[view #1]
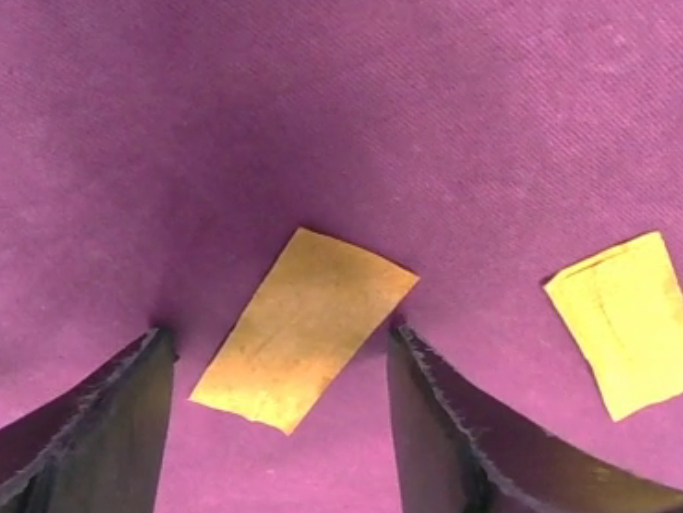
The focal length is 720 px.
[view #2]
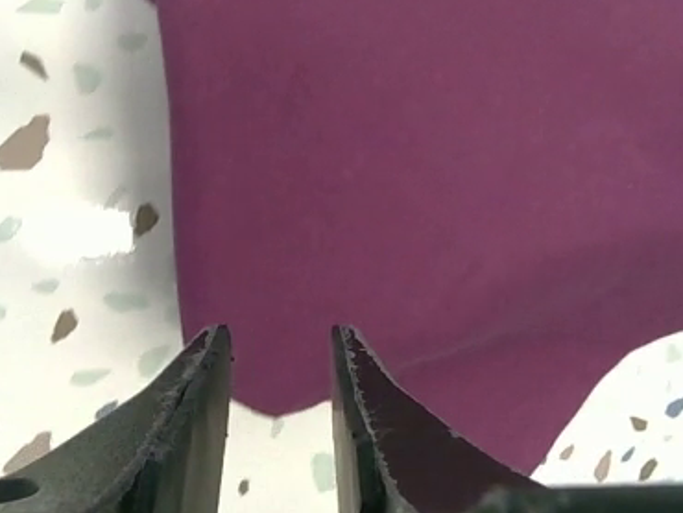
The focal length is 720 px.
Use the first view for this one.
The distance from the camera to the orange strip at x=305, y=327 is 148 millimetres.
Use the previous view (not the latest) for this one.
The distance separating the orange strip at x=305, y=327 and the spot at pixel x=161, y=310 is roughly 29 millimetres.
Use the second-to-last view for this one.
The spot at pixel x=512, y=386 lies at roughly 170 millimetres from the camera.
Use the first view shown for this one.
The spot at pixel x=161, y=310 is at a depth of 140 millimetres.
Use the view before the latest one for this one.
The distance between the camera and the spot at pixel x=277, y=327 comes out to 147 millimetres.
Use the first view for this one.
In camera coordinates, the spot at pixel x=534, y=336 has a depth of 158 millimetres.
